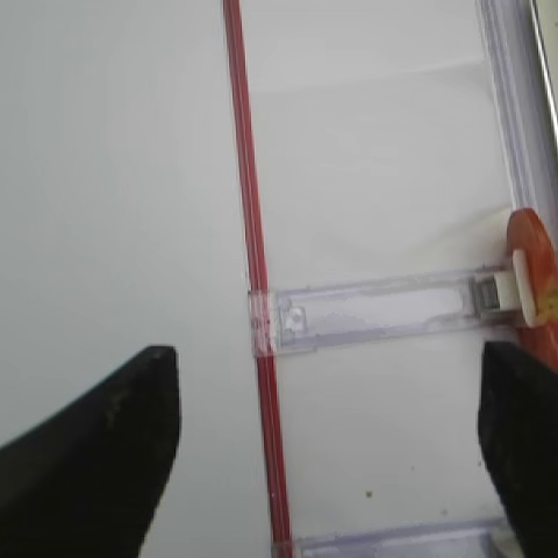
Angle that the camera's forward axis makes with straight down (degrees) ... 9
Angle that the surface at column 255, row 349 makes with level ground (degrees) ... 0
